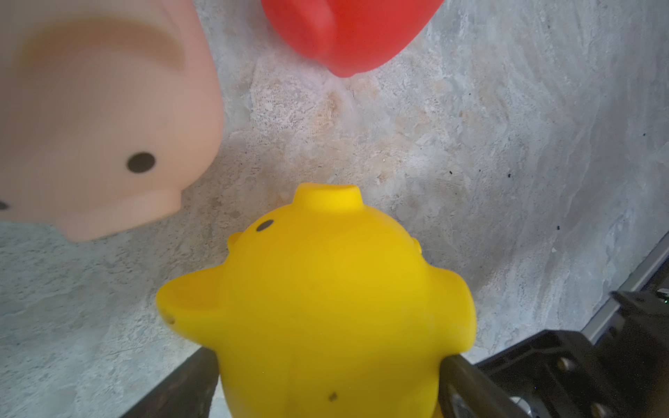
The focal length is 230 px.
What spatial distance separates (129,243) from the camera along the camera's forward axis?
13.1cm

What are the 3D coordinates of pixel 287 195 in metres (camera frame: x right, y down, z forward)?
(-0.025, -0.015, 0.157)

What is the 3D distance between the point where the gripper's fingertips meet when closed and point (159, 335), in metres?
0.107

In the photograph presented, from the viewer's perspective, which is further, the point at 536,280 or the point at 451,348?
the point at 536,280

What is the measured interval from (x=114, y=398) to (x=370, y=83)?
246 millimetres

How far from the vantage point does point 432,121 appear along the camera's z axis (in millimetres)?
190

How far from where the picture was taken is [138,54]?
6.6 cm

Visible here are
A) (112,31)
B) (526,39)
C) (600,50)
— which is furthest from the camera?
(600,50)

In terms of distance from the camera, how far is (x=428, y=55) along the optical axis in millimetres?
186

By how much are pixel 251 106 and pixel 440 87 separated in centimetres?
15.2

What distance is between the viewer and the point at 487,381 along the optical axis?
0.070 meters

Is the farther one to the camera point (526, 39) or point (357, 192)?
point (526, 39)

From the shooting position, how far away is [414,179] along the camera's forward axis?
18.6cm

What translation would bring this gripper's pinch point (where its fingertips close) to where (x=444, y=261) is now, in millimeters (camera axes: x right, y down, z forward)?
(101, -17, 103)

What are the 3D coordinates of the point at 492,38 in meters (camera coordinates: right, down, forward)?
(0.148, -0.149, 0.206)

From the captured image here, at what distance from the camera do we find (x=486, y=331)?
21.6 cm

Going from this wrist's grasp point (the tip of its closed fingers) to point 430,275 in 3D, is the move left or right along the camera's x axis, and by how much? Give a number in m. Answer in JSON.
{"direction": "right", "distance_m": 0.040}

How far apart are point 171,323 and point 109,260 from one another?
8.2 cm

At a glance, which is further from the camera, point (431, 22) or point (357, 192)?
point (431, 22)

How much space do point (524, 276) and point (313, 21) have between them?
0.898 ft

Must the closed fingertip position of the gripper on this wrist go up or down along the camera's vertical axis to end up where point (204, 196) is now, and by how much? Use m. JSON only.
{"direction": "up", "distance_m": 0.064}

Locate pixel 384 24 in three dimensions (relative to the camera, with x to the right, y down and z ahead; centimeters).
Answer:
(2.6, -7.9, 10.1)

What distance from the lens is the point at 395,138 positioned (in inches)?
7.08

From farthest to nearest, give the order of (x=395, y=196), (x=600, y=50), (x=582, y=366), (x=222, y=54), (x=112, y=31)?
1. (x=600, y=50)
2. (x=395, y=196)
3. (x=222, y=54)
4. (x=582, y=366)
5. (x=112, y=31)

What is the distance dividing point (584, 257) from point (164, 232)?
1.317 ft

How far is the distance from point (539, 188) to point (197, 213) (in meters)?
0.305

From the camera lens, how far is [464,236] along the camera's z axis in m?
0.204
